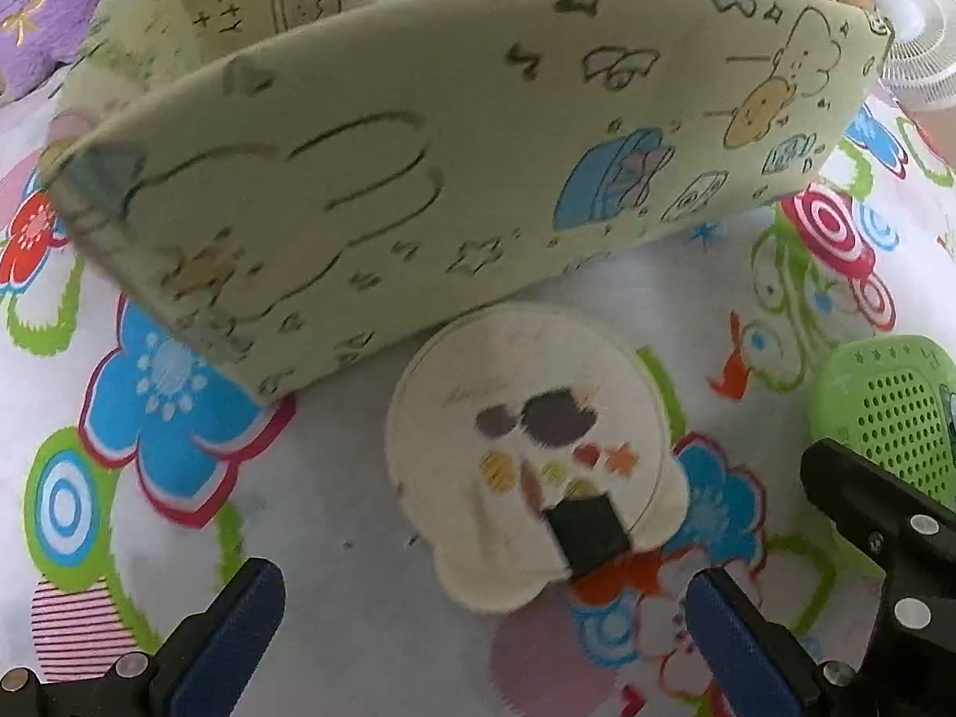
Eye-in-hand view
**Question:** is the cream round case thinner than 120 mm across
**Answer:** Yes.

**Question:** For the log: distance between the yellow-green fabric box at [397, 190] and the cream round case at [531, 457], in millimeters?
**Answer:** Roughly 69 mm.

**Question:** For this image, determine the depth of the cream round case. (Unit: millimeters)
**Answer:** Roughly 115 mm.

